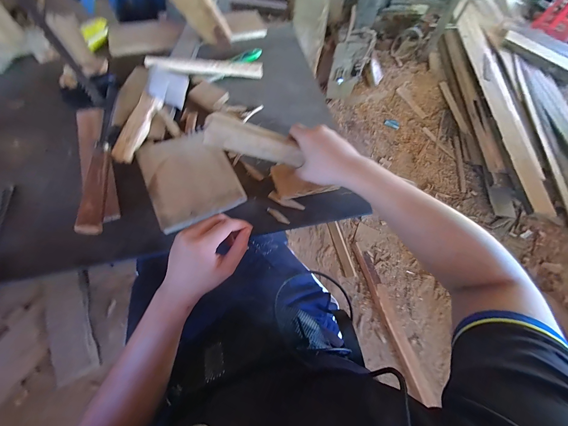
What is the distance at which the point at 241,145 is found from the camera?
0.415 metres

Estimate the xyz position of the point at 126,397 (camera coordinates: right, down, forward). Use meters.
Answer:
(-0.197, 0.231, 0.316)

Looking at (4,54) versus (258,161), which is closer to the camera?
(258,161)

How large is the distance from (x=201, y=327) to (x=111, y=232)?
218mm

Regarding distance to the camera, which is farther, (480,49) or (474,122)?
(480,49)

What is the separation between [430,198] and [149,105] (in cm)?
52.2

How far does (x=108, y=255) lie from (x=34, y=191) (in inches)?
7.12

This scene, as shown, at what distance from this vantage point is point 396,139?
1.539 metres

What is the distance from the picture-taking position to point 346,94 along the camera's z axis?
1.562m

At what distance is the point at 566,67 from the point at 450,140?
1.137 m

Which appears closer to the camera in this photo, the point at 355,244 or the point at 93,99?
the point at 93,99

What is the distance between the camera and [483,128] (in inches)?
55.61

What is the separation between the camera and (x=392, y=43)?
63.33 inches

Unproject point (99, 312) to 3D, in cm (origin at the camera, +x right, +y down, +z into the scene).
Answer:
(-71.7, 38.7, 98.0)

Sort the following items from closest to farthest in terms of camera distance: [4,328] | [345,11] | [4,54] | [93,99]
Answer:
[93,99] < [4,54] < [4,328] < [345,11]

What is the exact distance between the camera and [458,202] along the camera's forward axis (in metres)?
1.334

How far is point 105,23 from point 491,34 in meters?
2.312

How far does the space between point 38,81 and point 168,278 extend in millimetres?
601

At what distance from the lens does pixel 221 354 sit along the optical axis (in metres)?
0.377

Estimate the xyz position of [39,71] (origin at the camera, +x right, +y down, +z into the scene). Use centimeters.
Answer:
(-55.6, -32.2, 57.2)

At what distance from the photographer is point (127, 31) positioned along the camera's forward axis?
2.126 feet

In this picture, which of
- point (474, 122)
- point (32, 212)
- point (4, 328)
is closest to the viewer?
point (32, 212)

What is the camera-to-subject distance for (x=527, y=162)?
3.980ft
